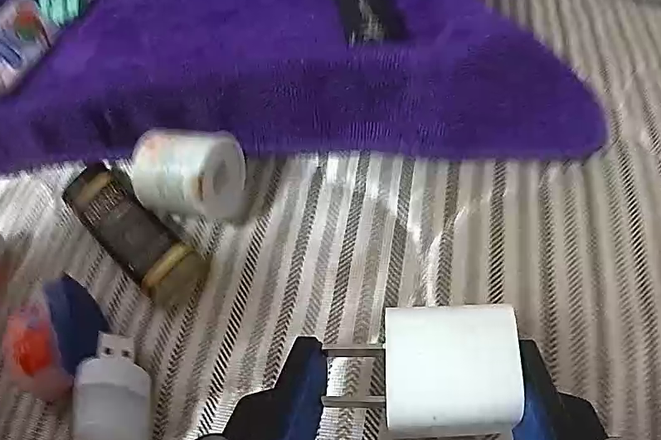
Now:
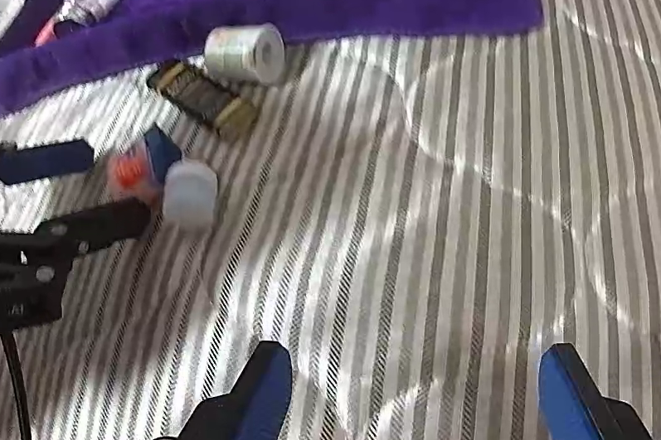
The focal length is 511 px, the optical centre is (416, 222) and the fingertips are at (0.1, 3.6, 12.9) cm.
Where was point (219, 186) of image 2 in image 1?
[154, 386]
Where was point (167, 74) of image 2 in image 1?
[89, 187]
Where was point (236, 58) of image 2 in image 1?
[175, 185]
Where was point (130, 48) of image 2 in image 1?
[43, 141]
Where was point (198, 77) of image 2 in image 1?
[126, 199]
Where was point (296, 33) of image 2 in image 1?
[262, 144]
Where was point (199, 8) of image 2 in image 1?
[126, 100]
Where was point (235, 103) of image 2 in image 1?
[175, 253]
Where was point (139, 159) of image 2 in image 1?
[43, 335]
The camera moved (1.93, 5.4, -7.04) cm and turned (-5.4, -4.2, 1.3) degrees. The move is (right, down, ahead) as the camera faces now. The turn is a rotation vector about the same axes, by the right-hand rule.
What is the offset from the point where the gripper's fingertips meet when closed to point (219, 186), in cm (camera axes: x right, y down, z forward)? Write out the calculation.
Match in image 1: (154, 386)
Lens distortion: too large to triangulate
Depth ~ 21.7 cm
Right of the camera ~ -8.8 cm
Down from the camera ~ -1.6 cm
Offset = (right, down, depth) - fingertips = (-8.8, -1.6, 21.7) - (0.1, 3.6, 12.9) = (-8.9, -5.2, 8.8) cm
Would closing now pinch that exact spot? no
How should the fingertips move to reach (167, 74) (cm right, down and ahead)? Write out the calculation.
Match in image 1: (89, 187)
Lens distortion: too large to triangulate
Depth ~ 24.8 cm
Right of the camera ~ -13.6 cm
Down from the camera ~ -8.1 cm
Offset = (right, down, depth) - fingertips = (-13.6, -8.1, 24.8) - (0.1, 3.6, 12.9) = (-13.7, -11.7, 11.9) cm
Would closing now pinch that exact spot? no
